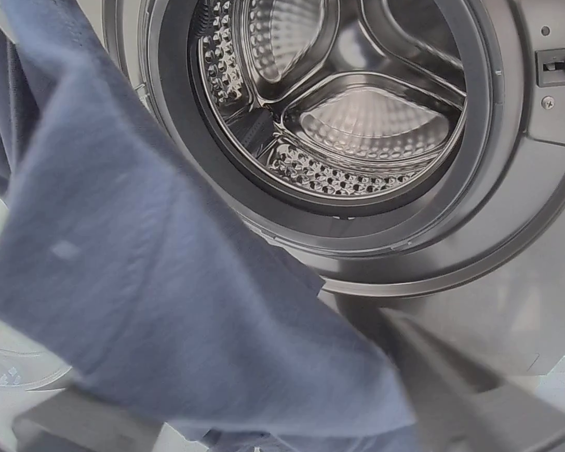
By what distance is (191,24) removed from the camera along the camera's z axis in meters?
0.22

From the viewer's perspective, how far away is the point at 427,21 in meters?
0.30

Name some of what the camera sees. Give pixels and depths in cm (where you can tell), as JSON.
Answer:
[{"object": "drum", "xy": [326, 74], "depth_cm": 42.8}, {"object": "blue shirt", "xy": [149, 270]}]

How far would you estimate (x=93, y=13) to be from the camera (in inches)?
8.00

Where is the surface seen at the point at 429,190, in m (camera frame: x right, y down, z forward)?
(0.127, -0.027, 0.214)

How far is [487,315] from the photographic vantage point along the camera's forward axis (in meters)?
0.25

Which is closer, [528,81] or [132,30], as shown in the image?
[528,81]

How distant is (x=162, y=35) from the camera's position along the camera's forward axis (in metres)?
0.20

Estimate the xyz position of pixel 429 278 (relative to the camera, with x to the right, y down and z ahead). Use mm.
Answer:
(148, 58, 257)

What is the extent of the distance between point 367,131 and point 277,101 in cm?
19.4

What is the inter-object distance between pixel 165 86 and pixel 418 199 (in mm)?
278

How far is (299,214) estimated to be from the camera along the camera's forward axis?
33.7cm

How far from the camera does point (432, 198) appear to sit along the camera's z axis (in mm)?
193

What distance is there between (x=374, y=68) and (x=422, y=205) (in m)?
0.30

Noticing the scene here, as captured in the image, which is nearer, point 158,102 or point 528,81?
point 528,81

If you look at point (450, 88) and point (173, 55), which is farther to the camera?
point (450, 88)

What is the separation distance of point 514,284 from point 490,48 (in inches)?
8.19

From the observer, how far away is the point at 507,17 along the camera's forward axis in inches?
3.50
